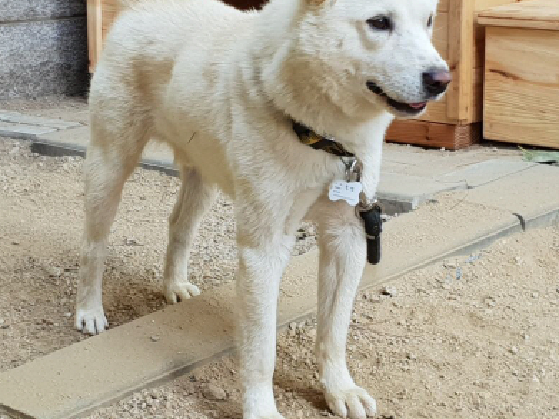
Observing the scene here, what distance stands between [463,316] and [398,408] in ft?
2.03

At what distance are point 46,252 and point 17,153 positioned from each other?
4.33 feet

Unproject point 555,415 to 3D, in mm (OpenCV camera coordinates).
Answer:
(705, 525, 2875)

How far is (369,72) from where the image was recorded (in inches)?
97.5

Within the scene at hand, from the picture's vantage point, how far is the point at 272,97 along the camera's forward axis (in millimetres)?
2634

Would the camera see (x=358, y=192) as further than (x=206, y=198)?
No

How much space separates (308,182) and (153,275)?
1.38 meters

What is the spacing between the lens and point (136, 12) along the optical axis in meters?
3.28

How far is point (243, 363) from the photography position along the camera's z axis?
2778 mm

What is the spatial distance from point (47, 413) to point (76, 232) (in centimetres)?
165

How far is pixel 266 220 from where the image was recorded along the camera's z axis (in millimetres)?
2700

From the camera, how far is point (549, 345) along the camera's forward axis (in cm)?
328

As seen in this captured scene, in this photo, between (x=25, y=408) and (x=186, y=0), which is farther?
(x=186, y=0)

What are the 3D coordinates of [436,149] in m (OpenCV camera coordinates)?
(0.71, -0.27, 5.03)

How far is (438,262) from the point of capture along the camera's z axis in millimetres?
3759

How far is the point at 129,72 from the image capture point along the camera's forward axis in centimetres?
321

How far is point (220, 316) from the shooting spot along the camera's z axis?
10.9 ft

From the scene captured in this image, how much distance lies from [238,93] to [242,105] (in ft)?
0.13

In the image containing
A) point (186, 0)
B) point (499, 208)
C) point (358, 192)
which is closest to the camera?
point (358, 192)

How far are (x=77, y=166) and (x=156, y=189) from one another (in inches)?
18.8

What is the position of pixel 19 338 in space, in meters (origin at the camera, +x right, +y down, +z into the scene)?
(-0.79, 0.39, 3.38)

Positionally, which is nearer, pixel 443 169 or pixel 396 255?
pixel 396 255

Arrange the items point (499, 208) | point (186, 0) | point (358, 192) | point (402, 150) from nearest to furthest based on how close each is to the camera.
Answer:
point (358, 192)
point (186, 0)
point (499, 208)
point (402, 150)
